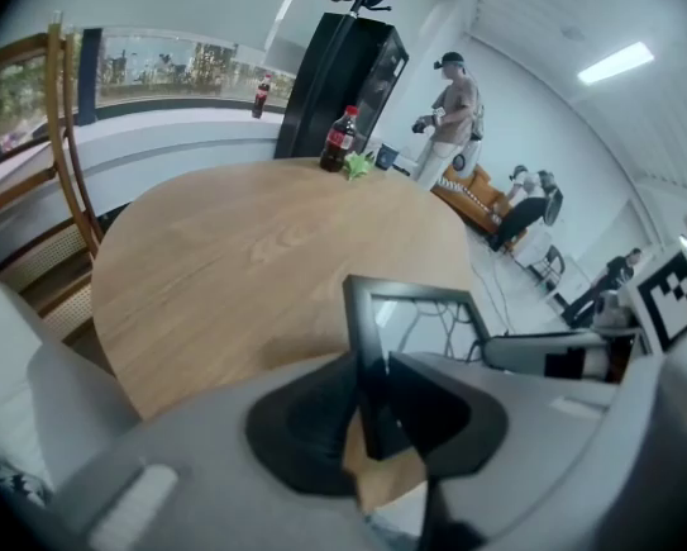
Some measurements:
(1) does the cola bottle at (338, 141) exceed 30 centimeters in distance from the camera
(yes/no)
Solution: Yes.
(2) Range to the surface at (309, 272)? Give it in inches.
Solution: I'd estimate 8.0 inches.
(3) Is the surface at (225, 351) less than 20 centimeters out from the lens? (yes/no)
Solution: Yes.
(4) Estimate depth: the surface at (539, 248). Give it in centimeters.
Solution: Maybe 213.3 centimeters.
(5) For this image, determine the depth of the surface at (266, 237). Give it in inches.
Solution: It's 8.3 inches away.
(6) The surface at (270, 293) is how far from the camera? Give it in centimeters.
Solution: The depth is 17.1 centimeters.
